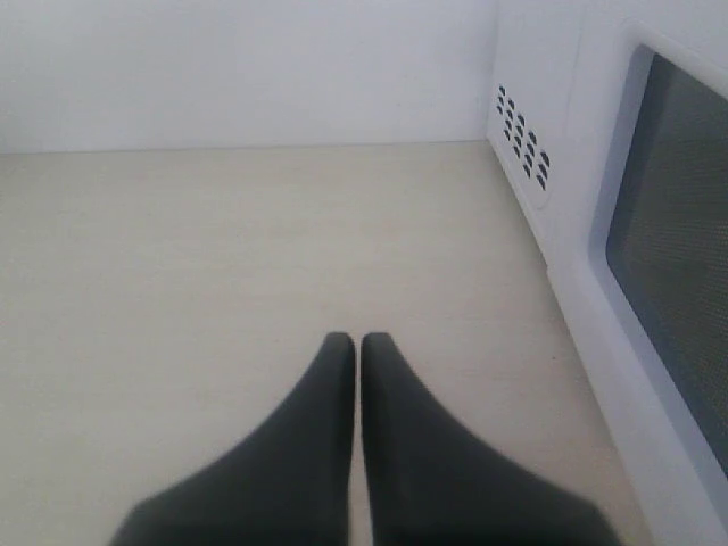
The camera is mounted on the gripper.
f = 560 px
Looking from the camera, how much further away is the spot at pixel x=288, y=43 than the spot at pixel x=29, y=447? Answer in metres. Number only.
0.265
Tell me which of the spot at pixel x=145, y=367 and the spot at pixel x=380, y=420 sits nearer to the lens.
spot at pixel x=380, y=420
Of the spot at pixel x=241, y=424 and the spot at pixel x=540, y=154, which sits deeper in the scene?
spot at pixel x=540, y=154
